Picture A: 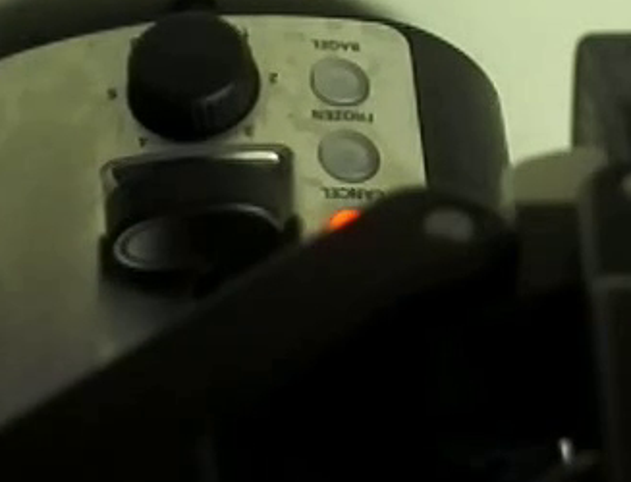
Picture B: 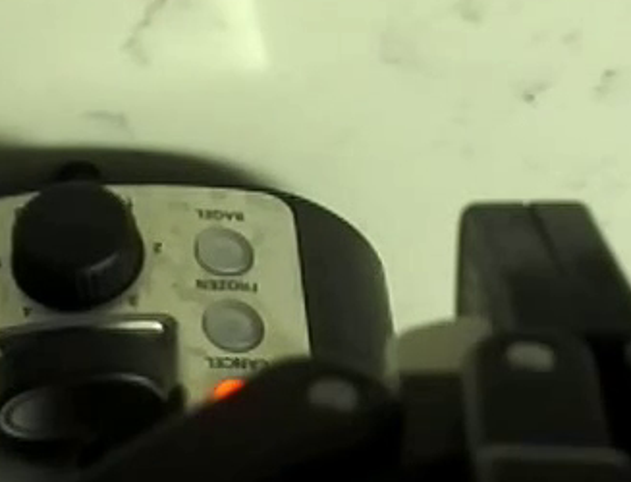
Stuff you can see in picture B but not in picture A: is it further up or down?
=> up
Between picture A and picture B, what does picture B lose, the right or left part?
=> left
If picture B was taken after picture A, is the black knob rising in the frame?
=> no
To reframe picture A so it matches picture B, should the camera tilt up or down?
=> up
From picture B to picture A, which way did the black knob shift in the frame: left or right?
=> right
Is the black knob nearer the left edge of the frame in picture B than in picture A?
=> yes
